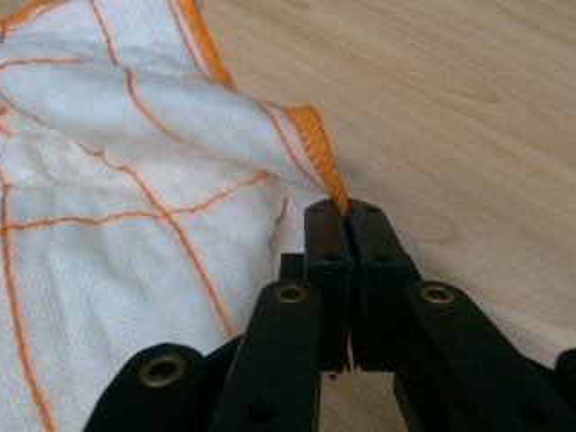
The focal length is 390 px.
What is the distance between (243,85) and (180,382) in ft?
0.458

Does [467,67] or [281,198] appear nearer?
[281,198]

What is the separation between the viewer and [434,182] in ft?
0.474

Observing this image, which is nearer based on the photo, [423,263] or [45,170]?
[423,263]

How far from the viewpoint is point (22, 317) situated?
11.4 centimetres

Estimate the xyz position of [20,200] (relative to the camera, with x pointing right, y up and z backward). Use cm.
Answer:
(-9.6, 0.5, -14.3)

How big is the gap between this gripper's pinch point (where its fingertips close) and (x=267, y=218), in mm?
25

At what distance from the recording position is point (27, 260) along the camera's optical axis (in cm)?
12.5

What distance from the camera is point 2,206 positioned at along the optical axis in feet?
0.464

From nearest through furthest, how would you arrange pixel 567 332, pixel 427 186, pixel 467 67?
1. pixel 567 332
2. pixel 427 186
3. pixel 467 67

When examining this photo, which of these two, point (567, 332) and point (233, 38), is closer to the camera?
point (567, 332)

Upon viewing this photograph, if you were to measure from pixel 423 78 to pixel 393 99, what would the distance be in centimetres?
1.8

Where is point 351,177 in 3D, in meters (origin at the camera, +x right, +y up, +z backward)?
(0.024, 0.015, -0.148)

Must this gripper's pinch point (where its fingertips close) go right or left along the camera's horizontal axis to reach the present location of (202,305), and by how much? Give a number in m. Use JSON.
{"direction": "left", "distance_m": 0.037}

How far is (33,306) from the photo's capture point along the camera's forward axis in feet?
0.378

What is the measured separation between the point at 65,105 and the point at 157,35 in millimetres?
60

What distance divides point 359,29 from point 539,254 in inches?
4.86

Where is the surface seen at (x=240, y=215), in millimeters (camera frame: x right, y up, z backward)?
(-15, 0, -127)

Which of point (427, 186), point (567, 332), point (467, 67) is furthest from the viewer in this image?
point (467, 67)

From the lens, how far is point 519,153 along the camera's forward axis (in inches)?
5.78

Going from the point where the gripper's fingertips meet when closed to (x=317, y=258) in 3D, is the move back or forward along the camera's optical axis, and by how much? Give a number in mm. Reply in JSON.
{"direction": "back", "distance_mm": 32}

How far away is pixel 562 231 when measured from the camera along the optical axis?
0.133m

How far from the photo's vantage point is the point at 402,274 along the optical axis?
0.076 meters

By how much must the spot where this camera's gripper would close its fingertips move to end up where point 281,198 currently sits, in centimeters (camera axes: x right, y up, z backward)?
(-1.5, 1.4, -2.3)

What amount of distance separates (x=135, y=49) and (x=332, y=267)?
0.518ft

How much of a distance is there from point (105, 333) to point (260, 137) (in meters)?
0.072

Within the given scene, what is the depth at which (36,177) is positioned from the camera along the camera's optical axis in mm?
150
